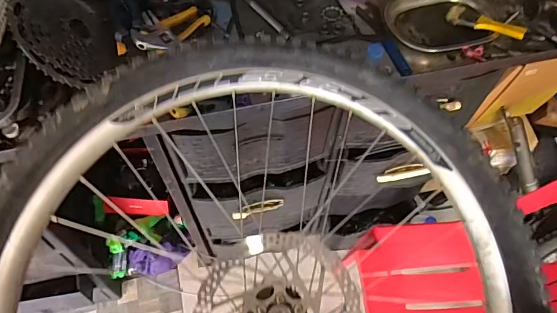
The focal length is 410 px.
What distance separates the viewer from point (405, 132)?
54.7 centimetres

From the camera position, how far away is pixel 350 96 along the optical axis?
54.2 cm

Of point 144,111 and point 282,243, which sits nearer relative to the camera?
point 144,111

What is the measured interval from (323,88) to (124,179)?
922 millimetres

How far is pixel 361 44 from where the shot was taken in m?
0.734

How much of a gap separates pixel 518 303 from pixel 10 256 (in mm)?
588

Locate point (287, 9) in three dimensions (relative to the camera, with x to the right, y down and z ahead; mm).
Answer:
(18, -284, 785)

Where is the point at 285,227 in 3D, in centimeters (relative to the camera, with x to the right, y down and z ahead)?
(1.9, 19.8, 114.7)

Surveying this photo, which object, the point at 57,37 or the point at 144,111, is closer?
the point at 144,111

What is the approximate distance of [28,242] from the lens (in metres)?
0.455

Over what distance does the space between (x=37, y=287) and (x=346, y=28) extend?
1085mm

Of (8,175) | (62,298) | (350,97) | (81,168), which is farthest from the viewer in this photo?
(62,298)

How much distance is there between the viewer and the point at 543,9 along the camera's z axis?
0.783 m

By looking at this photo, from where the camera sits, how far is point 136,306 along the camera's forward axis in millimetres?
1311

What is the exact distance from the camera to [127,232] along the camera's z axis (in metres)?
1.234

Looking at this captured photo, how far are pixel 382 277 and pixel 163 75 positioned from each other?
75.2cm

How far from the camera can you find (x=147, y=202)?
126.8 cm

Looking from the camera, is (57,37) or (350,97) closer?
(350,97)

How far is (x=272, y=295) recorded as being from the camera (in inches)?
17.22

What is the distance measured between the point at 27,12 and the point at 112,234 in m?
0.771

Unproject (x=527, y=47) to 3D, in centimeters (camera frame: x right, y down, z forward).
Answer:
(46.3, -20.4, 75.5)

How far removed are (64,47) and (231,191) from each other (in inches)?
19.67

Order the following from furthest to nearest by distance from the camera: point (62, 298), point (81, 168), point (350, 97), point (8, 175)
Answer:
1. point (62, 298)
2. point (350, 97)
3. point (81, 168)
4. point (8, 175)
